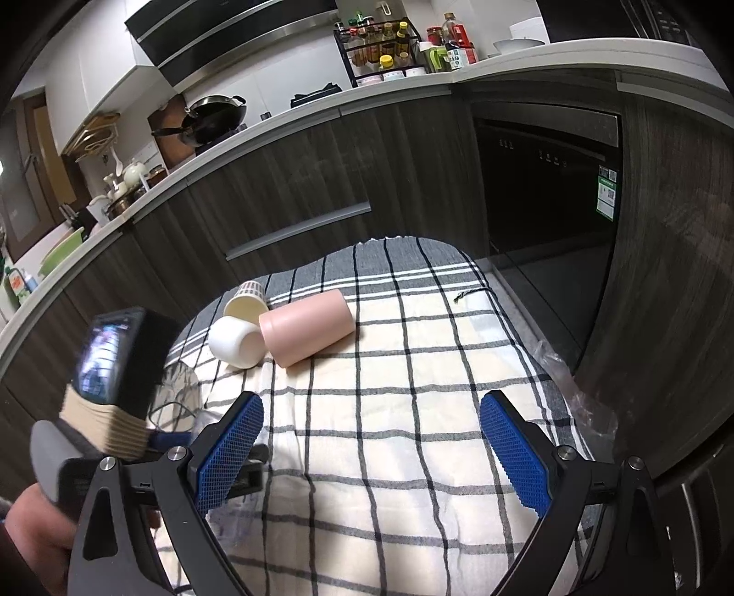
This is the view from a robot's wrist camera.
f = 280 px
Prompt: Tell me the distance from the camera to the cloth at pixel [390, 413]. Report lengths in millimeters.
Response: 258 mm.

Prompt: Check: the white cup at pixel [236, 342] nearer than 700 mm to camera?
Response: Yep.

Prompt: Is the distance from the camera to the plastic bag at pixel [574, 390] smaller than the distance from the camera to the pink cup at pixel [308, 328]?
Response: Nope.

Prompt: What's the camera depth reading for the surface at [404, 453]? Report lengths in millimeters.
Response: 221 mm.

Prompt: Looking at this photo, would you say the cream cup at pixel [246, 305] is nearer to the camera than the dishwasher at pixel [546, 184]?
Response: Yep.

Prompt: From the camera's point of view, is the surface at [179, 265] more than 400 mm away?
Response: Yep.

